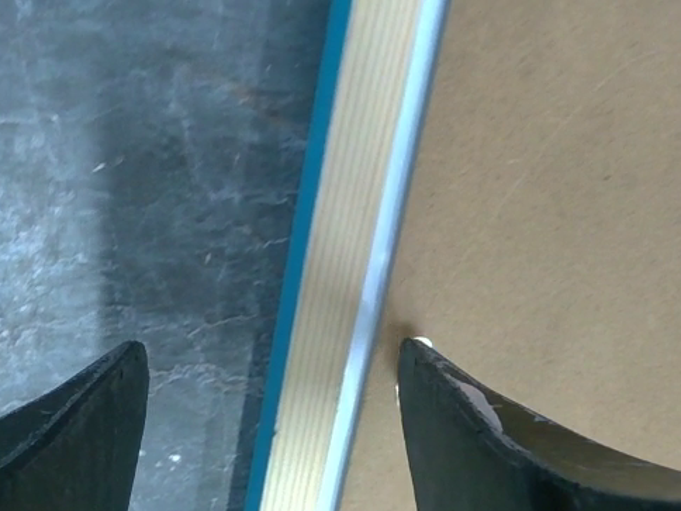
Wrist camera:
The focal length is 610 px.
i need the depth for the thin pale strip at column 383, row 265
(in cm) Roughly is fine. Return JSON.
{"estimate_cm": 16}
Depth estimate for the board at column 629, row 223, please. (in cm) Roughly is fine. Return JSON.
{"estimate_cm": 18}
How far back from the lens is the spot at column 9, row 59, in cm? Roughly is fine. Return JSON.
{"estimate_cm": 13}
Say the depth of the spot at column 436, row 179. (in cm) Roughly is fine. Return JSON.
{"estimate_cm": 16}
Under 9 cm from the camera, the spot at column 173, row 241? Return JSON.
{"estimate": false}
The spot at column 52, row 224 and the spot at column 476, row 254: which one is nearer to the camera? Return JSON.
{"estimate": "spot at column 52, row 224"}
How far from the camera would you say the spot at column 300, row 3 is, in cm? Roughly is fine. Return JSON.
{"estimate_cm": 14}
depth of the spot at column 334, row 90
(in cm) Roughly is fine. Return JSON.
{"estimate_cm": 15}
